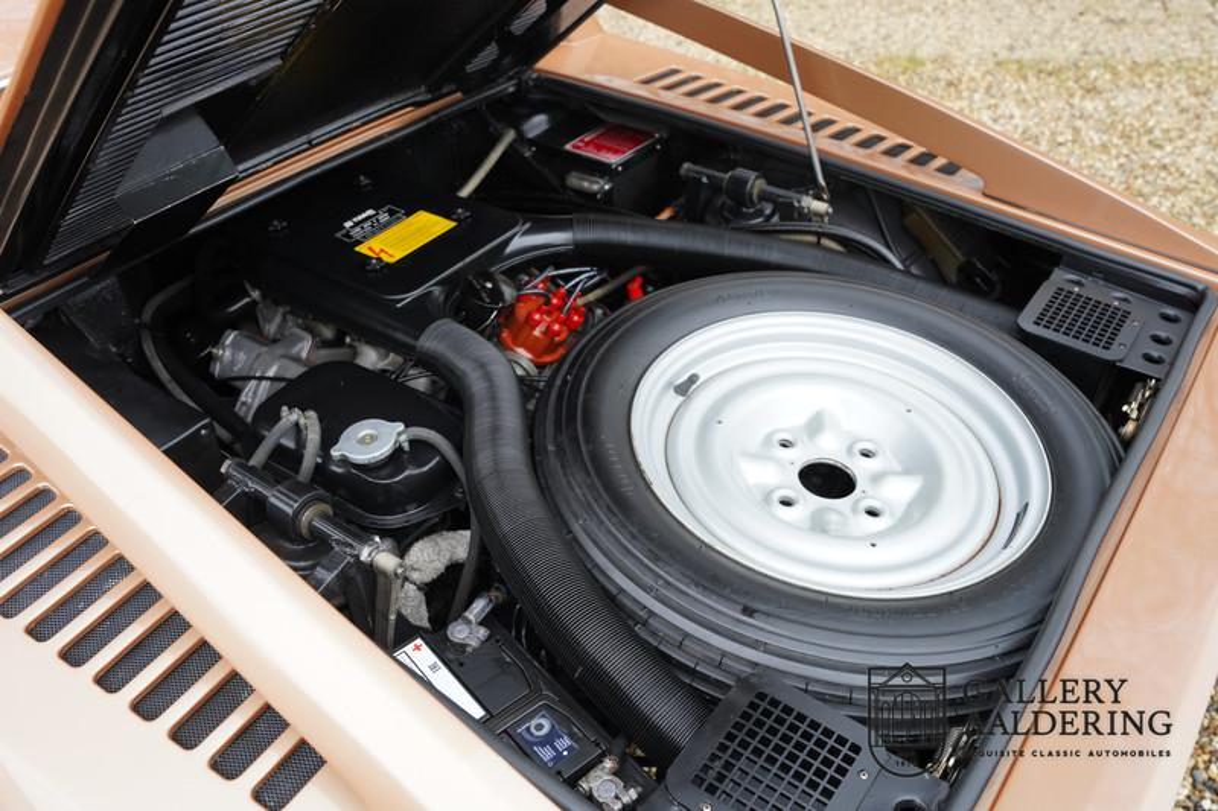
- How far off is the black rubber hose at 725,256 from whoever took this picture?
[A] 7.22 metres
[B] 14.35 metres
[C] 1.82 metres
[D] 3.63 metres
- C
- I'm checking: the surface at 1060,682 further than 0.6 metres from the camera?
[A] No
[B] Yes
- B
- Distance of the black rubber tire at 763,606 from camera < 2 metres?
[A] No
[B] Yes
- B
